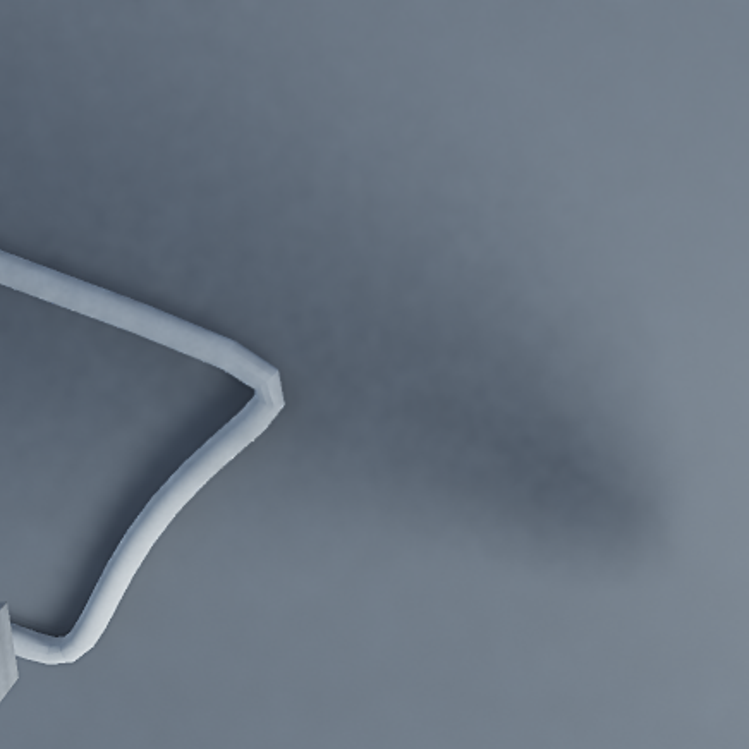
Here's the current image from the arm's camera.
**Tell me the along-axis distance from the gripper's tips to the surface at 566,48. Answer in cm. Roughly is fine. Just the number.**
2

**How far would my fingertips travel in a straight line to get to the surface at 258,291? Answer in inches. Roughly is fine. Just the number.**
2

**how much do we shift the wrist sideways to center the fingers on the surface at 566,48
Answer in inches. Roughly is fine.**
right 1

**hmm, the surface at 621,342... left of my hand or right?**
right

